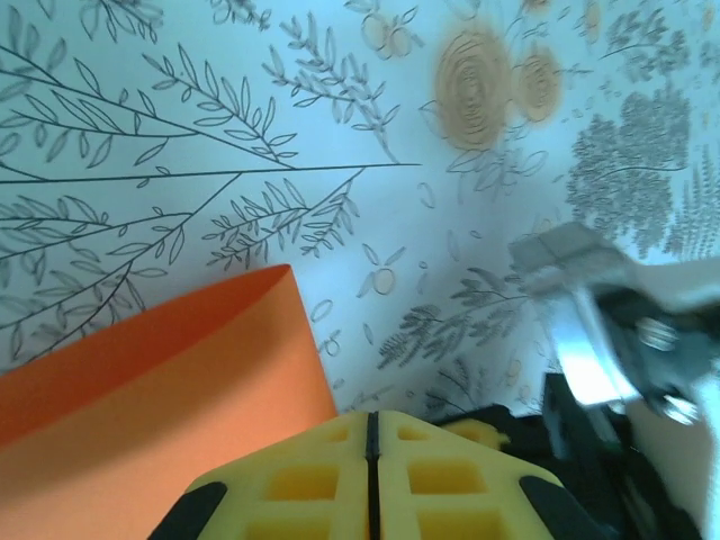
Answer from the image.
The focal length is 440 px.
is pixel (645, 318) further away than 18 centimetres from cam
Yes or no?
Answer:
No
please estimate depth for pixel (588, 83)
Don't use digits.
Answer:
Twenty-one centimetres
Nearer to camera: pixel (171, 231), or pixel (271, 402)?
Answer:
Pixel (171, 231)
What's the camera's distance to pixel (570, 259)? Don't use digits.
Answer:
Eleven centimetres
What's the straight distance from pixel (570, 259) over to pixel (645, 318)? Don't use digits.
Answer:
Two centimetres
